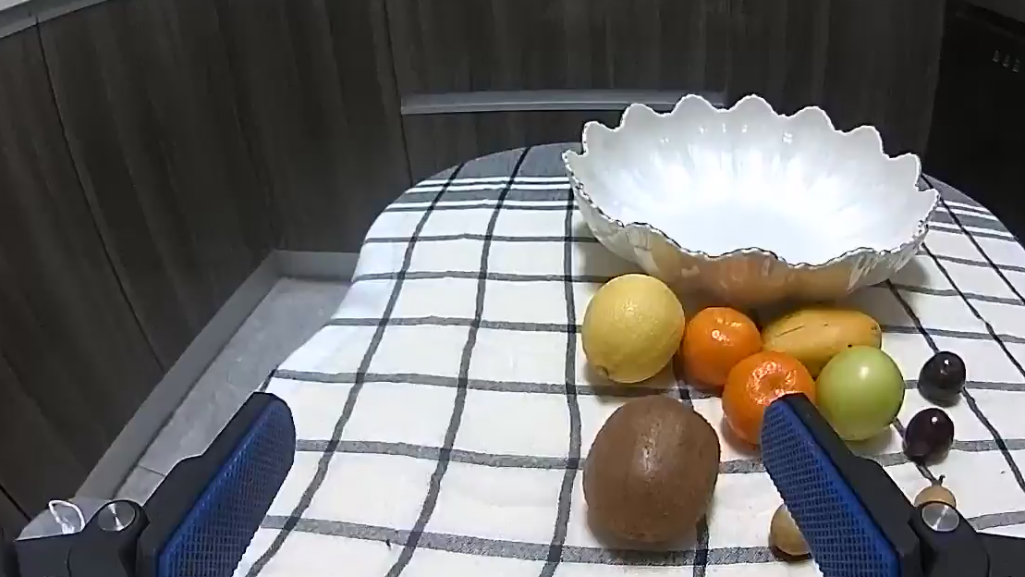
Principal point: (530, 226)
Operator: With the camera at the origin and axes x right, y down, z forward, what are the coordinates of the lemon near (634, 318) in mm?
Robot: [55, 42, 287]
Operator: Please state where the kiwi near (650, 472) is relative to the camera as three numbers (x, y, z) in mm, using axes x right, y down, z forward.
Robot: [47, 91, 201]
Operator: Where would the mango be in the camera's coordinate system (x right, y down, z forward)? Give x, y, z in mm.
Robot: [158, 55, 284]
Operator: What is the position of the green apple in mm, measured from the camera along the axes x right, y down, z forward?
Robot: [159, 73, 232]
